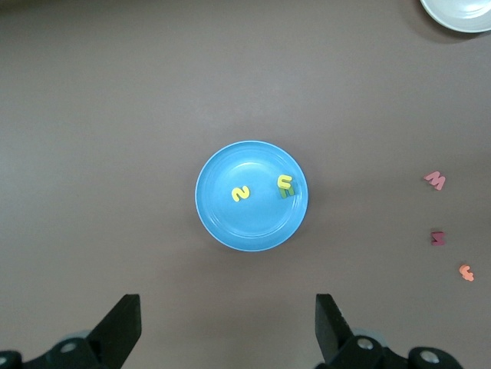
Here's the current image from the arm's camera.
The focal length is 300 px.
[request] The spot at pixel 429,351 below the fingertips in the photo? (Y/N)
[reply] Y
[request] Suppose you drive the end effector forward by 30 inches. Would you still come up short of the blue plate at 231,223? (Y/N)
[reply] N
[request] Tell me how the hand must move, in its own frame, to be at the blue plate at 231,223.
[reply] 0.8 inches left; 1.4 inches down; 15.0 inches forward
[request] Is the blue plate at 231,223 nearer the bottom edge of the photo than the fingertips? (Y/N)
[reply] N
